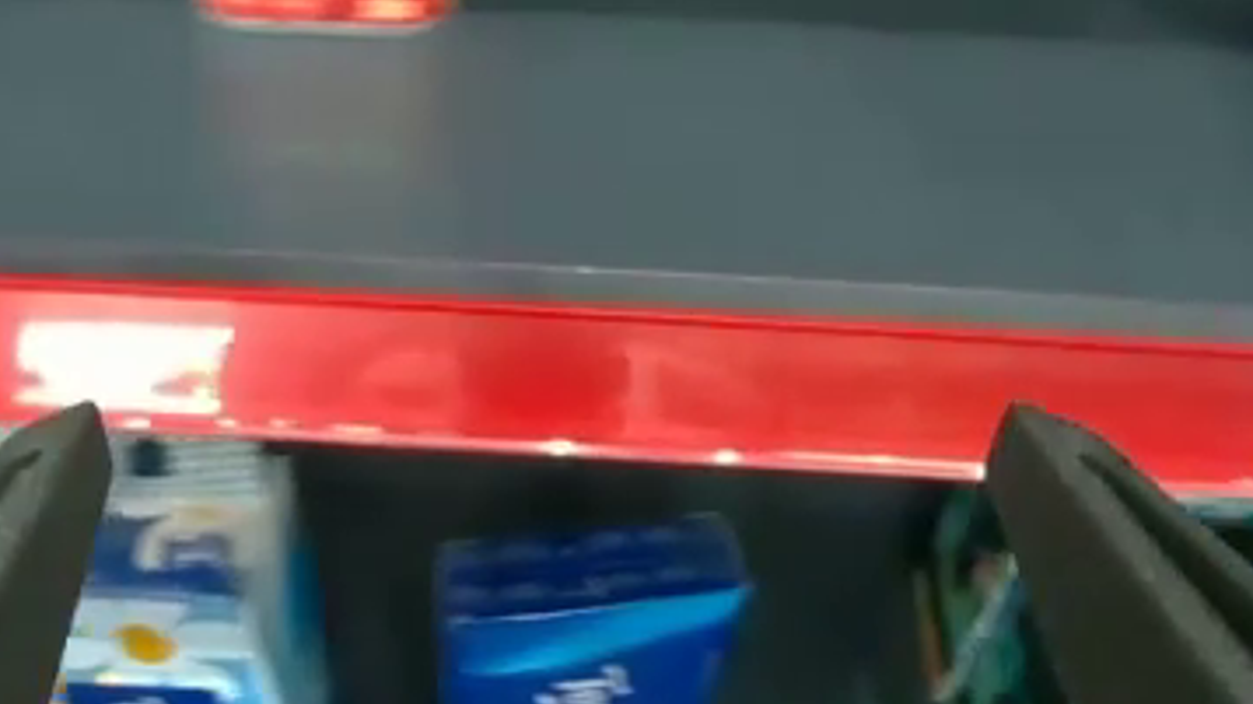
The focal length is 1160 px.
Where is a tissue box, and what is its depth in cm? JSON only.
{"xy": [190, 691], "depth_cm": 53.1}
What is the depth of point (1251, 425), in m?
0.280
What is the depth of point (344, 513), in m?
0.762
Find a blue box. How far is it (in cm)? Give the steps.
Pixel: (586, 618)
Edge pixels: (443, 661), (728, 631)
Apparent size = √((728 - 443)² + (661 - 631)²) = 287 px
Actual size ≈ 14.2 cm
Depth = focal length · actual size / apparent size = 1160 · 14.2 / 287 = 57.4 cm
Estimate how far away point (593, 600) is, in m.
0.549
